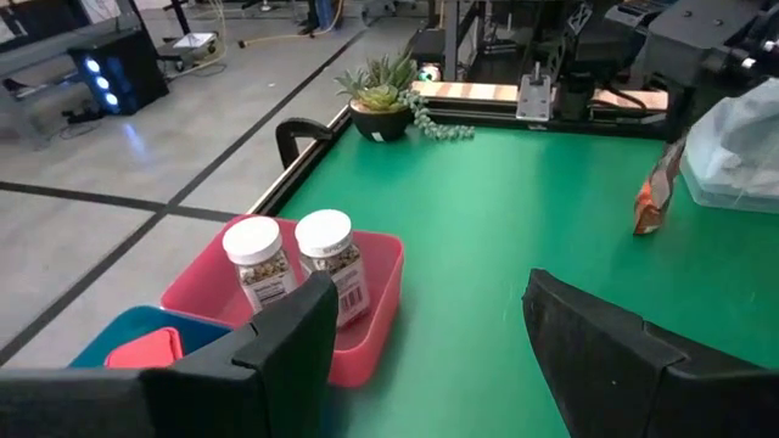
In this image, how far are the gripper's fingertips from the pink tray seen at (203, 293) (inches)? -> 12.8
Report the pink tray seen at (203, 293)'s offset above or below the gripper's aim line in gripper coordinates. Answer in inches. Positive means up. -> -5.3
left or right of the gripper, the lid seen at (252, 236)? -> left
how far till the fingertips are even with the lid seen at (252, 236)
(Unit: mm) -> 209
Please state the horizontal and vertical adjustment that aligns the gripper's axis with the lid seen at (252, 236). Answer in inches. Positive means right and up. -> [-5.1, -2.7]
